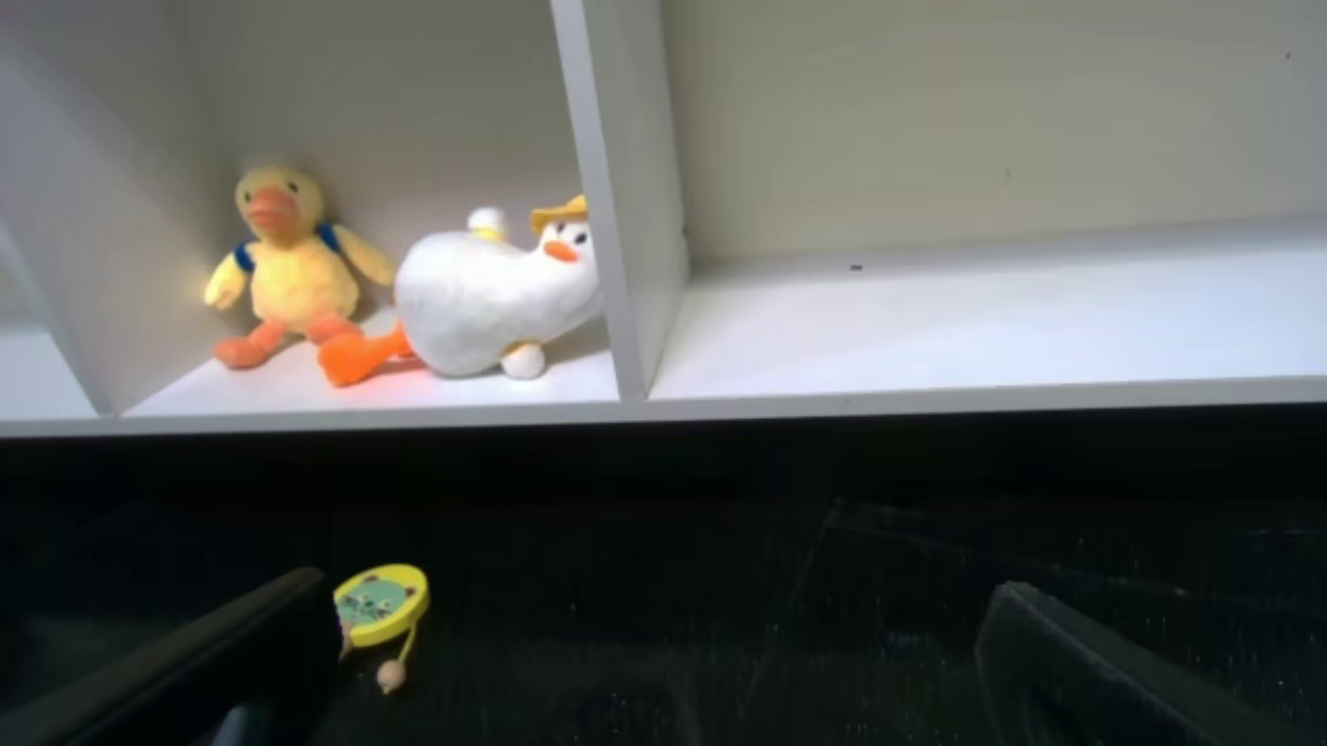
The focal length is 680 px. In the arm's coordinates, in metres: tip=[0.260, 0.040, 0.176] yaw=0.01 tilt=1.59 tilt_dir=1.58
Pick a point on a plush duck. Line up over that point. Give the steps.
Plush duck: at (494, 299)
Going straight down, the gripper lands: below the image
Error right in the image ≈ -0.097 m
Error up in the image ≈ 0.253 m
Image right, in the arm's axes = (cos(yaw), sin(yaw)) = (cos(0.01), sin(0.01)) = (1.000, 0.010)
Image up, in the arm's axes = (-sin(yaw), cos(yaw)) = (-0.010, 1.000)
Move = error right × image right + error up × image up = -0.097 × (1.000, 0.010) + 0.253 × (-0.010, 1.000) = (-0.100, 0.252) m
New position = tip + move = (0.260, 0.040) + (-0.100, 0.252) = (0.160, 0.292) m
Length of the move = √((-0.100)² + 0.252²) = 0.271 m
Lined up before the move (within 0.02 m)? 0.271 ≥ 0.02, so no
